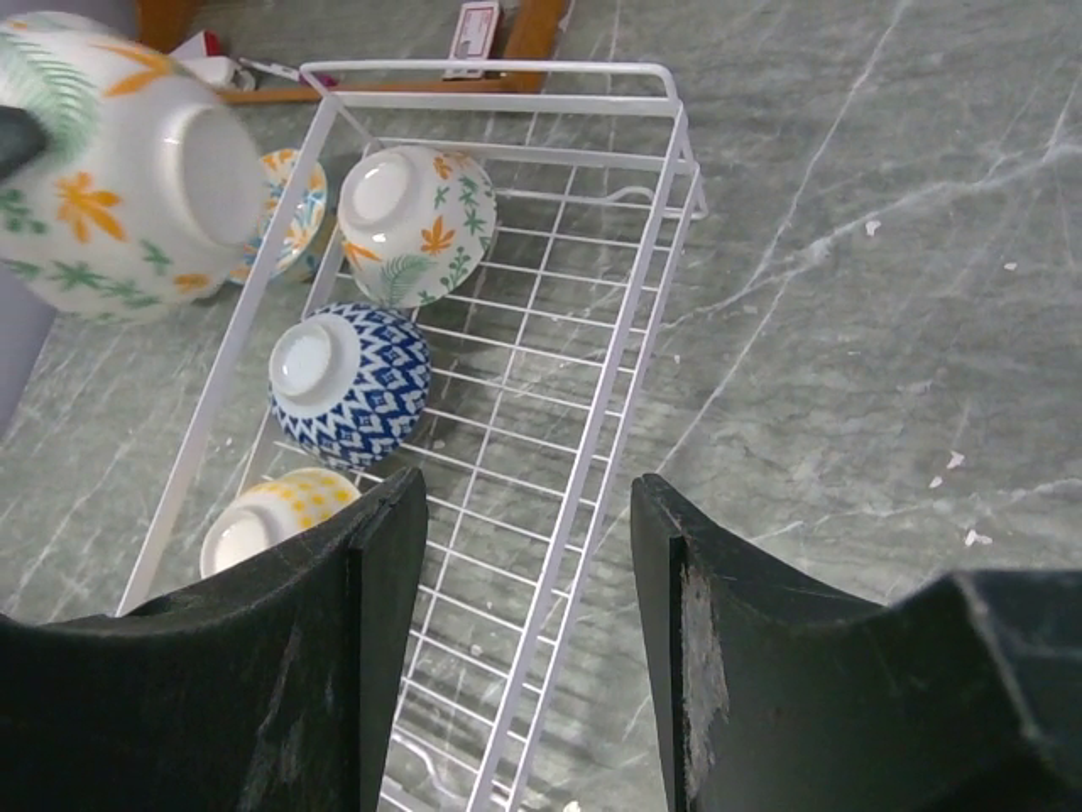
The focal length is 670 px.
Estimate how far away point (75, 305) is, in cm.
24.2
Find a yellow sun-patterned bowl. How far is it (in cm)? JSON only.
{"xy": [273, 511], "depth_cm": 39.3}
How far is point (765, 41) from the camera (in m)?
0.464
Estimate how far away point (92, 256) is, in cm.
23.1
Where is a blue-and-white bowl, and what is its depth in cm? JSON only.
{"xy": [350, 367], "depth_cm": 40.3}
